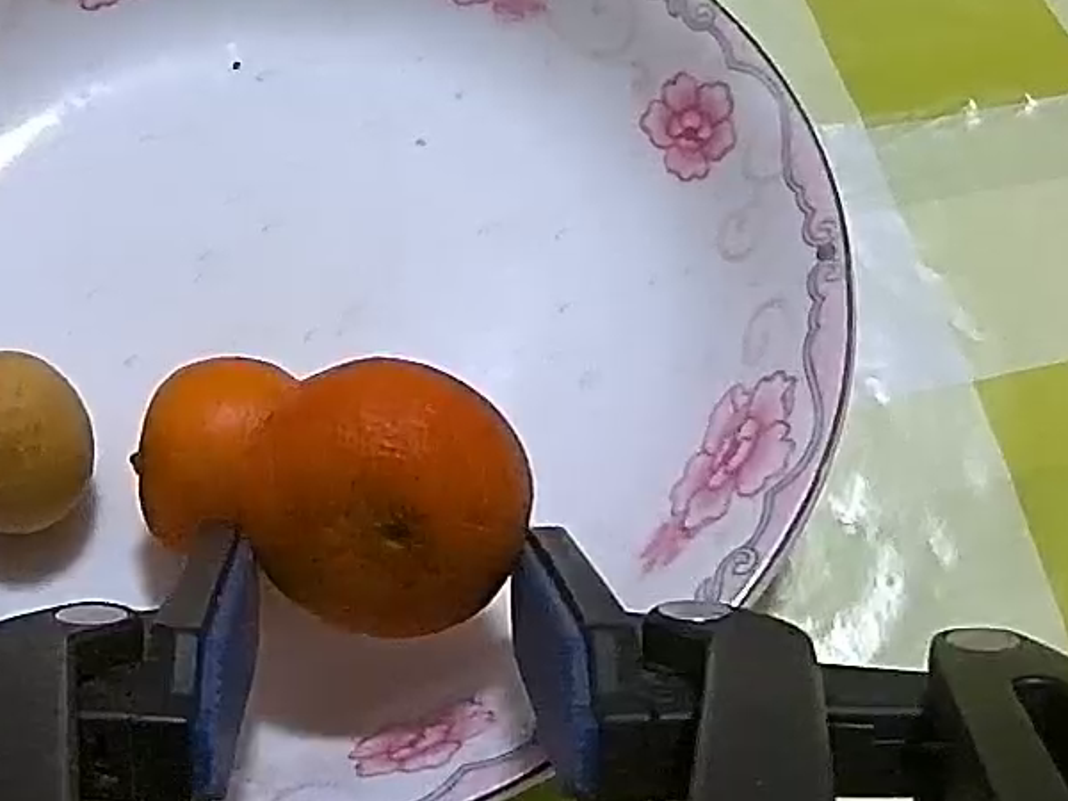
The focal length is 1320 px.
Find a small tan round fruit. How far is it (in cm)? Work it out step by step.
Pixel: (16, 431)
Endpoints: (9, 352), (25, 533)
Span in pixels = √((25 − 9)² + (533 − 352)²) = 182 px
True span ≈ 2.6 cm
Depth = focal length × true span ÷ span in pixels = 1320 × 2.6 ÷ 182 = 18.9 cm
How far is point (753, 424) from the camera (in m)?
0.18
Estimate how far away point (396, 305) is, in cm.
21.6
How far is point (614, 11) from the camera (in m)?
0.23
